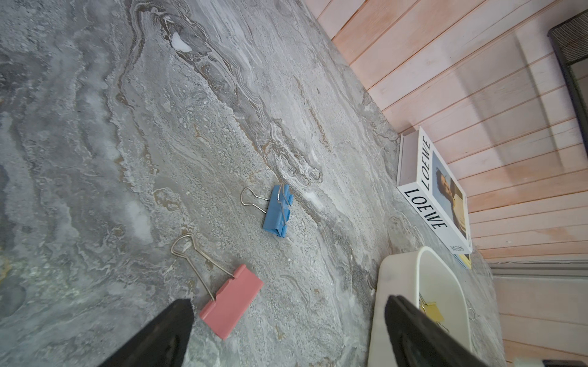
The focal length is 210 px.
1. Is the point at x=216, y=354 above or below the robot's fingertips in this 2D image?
below
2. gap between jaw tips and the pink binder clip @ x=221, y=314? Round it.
approximately 10 cm
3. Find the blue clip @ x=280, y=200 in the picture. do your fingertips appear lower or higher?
lower
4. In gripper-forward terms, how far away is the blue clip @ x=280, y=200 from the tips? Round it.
approximately 13 cm
